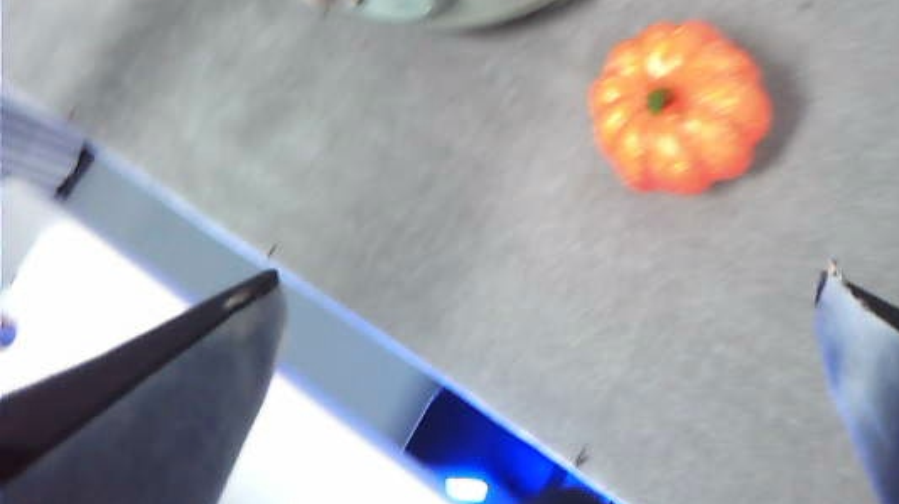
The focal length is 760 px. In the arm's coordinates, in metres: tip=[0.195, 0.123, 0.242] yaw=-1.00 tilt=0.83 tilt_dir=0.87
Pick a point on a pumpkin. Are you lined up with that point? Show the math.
Pumpkin: pixel (680, 105)
Where the gripper would land if it went straight down: (709, 407)
Offset right in the picture: about 0.005 m (as if seen from straight overhead; perspective puts the point's pixel left of the landing spot)
Offset up in the picture: about 0.122 m
Picture right, in the arm's axes = (cos(yaw), sin(yaw)) = (cos(-1.00), sin(-1.00)) = (0.540, -0.841)
Picture up, in the arm's axes = (-sin(yaw), cos(yaw)) = (0.841, 0.540)
Move = offset right * picture right + offset up * picture up = 0.005 * (0.540, -0.841) + 0.122 * (0.841, 0.540) = (0.105, 0.062) m
Target = tip + move = (0.195, 0.123) + (0.105, 0.062) = (0.300, 0.185) m
Length of the move = sqrt(0.105^2 + 0.062^2) = 0.122 m
Lined up (within 0.02 m)? 0.122 >= 0.02, so no
